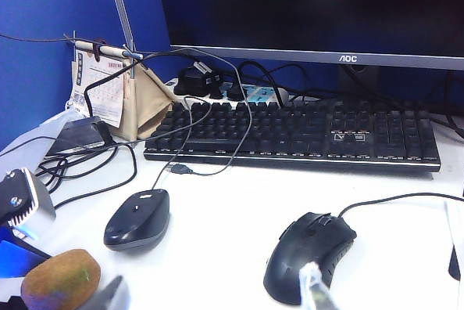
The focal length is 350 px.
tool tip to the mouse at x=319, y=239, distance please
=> about 284mm
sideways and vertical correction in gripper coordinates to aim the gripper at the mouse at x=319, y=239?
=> 77mm right; 191mm down
